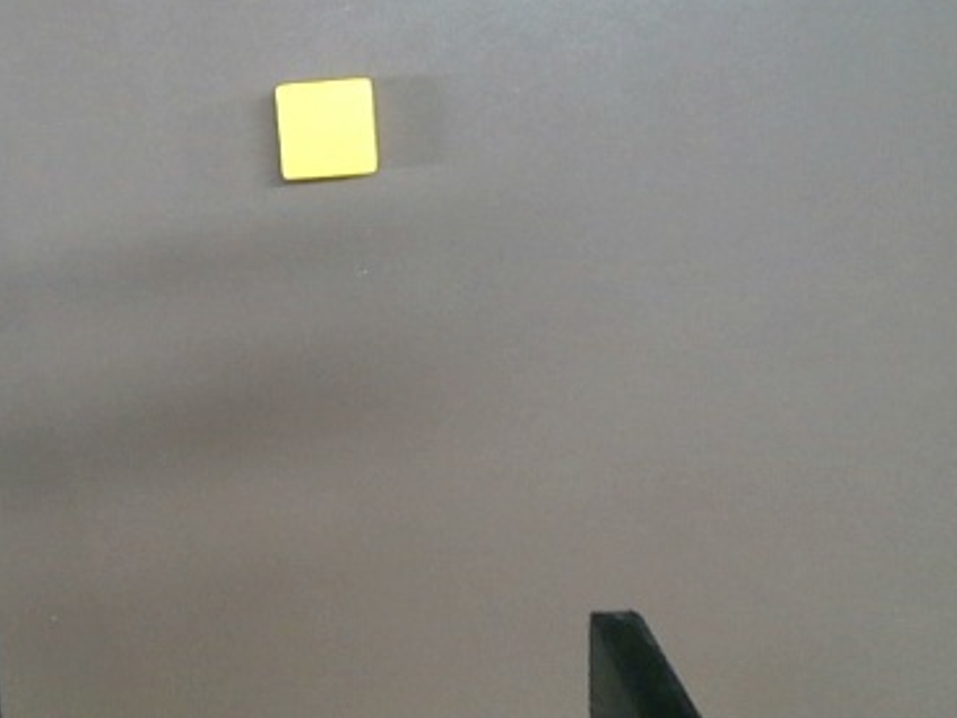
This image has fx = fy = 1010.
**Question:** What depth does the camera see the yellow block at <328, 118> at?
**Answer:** Approx. 54.8 centimetres

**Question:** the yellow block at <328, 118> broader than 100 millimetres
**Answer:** No

